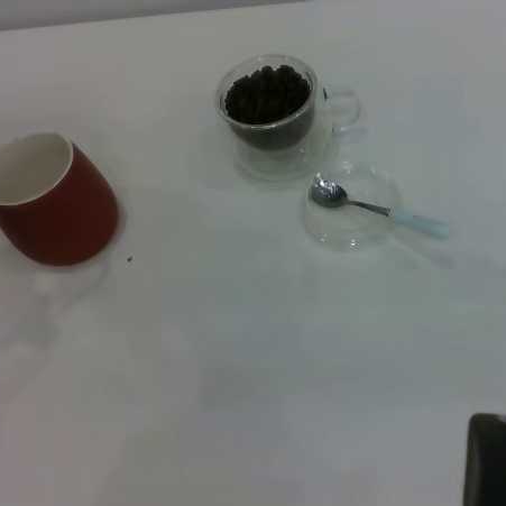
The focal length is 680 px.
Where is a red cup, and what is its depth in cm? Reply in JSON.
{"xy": [51, 201], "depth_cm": 53.1}
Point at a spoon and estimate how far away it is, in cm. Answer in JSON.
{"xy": [327, 193], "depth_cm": 59.2}
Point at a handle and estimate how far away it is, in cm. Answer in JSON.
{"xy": [432, 227], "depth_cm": 54.7}
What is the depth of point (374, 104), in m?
0.643
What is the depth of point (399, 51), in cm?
67.6
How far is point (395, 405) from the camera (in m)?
0.488
